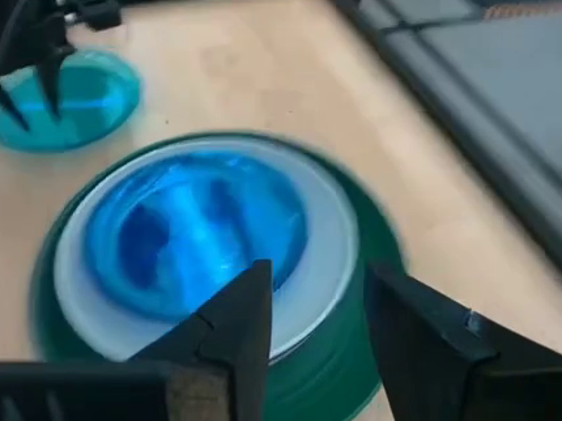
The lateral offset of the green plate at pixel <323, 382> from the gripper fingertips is 1.7 cm to the right.
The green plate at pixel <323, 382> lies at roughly 24.9 cm from the camera.
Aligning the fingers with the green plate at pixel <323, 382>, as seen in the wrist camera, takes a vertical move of 13.0 cm down.
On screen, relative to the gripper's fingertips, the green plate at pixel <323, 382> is lower.
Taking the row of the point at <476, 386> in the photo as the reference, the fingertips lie above it.
